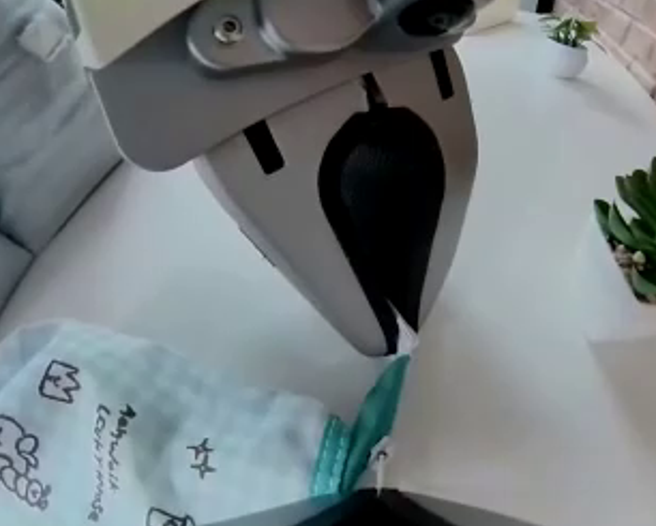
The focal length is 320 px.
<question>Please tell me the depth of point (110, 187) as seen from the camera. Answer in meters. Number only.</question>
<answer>0.281</answer>
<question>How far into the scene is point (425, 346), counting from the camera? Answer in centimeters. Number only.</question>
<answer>14.1</answer>
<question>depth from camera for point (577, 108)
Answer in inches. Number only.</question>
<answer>11.2</answer>
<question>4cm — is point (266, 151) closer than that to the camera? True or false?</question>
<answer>False.</answer>
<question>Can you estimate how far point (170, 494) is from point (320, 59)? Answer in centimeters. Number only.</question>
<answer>14.4</answer>
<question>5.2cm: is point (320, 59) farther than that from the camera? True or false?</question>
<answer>True.</answer>
